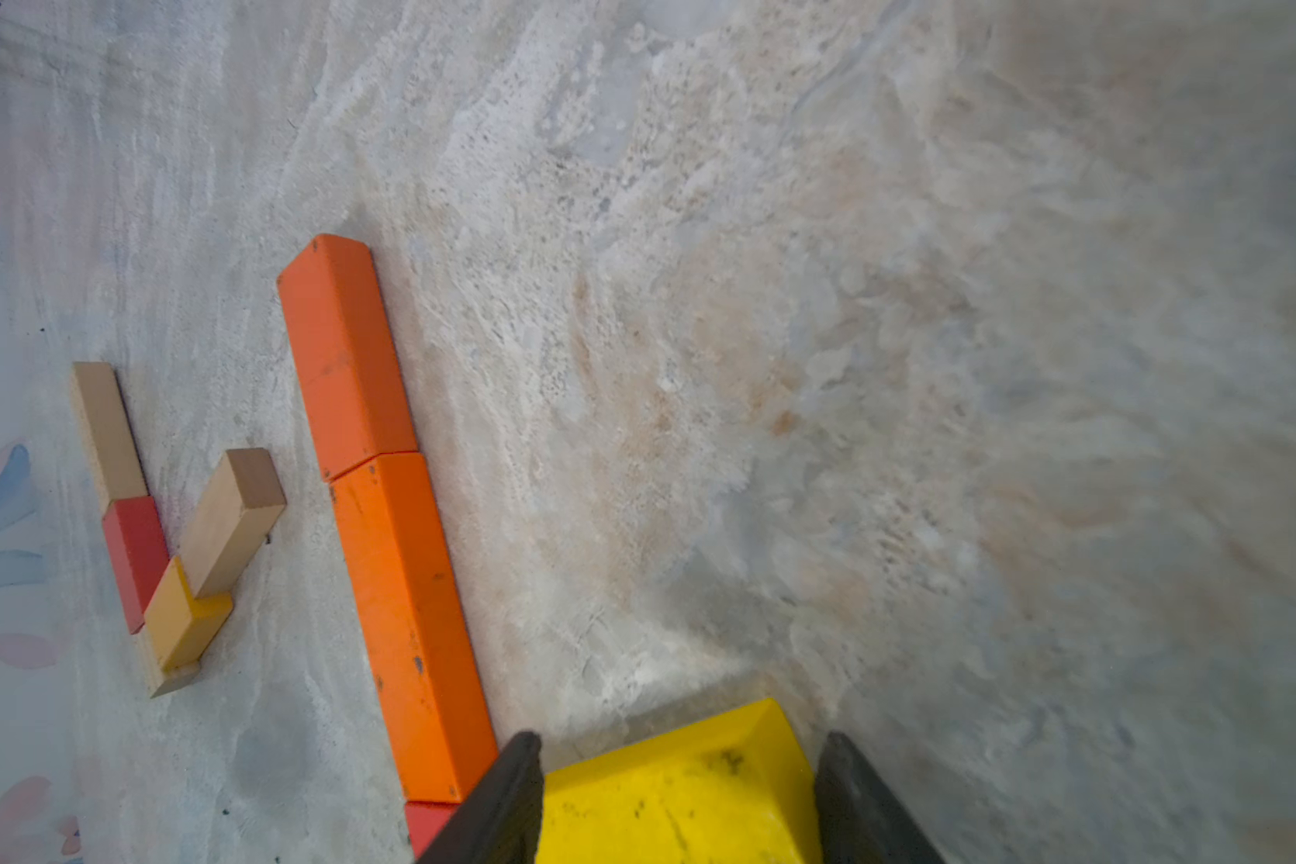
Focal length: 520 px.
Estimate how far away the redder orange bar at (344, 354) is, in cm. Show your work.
Actual size ≈ 6.0 cm
Edge pixels: (316, 237), (369, 458)
Size in the image = √((369 - 316)² + (458 - 237)²) = 227 px
Depth = focal length × actual size / size in the image = 520 × 6.0 / 227 = 13.7 cm
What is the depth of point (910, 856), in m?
0.066
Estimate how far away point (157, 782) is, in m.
0.316
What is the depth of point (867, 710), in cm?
9.5
